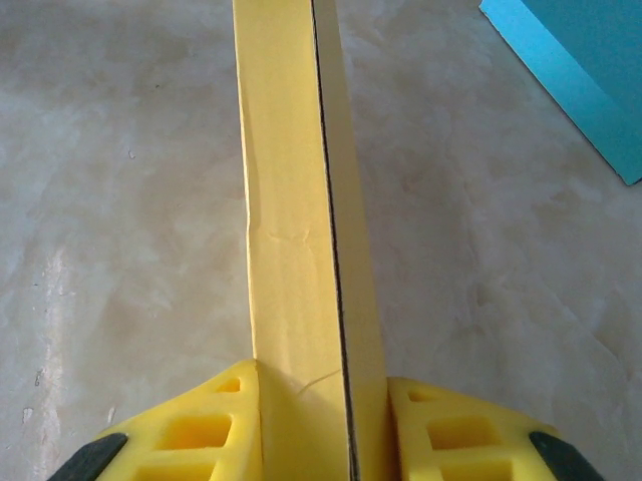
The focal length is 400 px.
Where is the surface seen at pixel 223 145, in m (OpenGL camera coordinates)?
(-0.065, 0.065, -0.260)

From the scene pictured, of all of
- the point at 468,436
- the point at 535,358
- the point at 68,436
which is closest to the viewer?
the point at 468,436

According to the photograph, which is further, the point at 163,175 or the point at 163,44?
the point at 163,44

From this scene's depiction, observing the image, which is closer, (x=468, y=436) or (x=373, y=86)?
(x=468, y=436)

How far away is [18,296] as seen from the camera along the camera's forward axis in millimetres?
210

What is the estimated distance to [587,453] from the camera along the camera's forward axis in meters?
0.215

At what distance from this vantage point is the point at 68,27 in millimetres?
281

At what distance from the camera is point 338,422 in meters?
0.072

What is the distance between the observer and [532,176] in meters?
0.281

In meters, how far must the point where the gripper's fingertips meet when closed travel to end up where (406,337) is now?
0.144

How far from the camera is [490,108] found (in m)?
0.301

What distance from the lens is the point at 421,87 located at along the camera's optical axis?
0.301m

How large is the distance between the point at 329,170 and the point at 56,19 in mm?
308

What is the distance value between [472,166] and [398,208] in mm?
68

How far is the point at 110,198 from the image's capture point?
23.7 cm

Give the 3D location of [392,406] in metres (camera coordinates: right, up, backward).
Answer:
(0.014, -0.031, -0.075)

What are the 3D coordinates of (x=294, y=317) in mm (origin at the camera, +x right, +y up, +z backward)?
(-6, -15, -82)

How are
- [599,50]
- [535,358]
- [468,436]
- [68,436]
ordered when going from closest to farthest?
[468,436] < [68,436] < [535,358] < [599,50]

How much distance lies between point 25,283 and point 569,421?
31.1 centimetres

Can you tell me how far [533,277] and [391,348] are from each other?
107mm

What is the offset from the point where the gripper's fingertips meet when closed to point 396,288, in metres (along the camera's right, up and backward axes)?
(0.045, 0.009, -0.145)

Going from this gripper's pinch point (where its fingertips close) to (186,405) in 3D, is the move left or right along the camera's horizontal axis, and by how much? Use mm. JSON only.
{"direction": "left", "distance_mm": 26}

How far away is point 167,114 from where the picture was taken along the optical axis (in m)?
0.264

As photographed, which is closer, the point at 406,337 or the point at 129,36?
the point at 406,337

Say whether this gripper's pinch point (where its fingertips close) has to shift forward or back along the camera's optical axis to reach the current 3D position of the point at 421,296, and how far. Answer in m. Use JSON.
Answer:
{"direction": "forward", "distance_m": 0.145}

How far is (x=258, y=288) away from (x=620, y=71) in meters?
0.340

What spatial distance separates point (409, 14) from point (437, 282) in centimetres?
23.4
